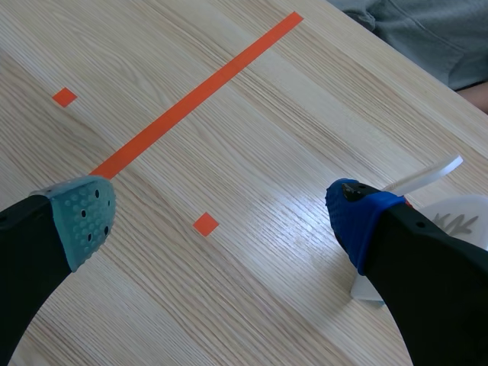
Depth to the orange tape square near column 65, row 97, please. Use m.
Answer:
Approx. 0.338 m.
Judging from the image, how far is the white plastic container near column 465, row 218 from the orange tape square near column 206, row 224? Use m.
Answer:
Approx. 0.228 m.
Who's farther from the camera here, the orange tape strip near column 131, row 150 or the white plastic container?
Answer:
The orange tape strip.
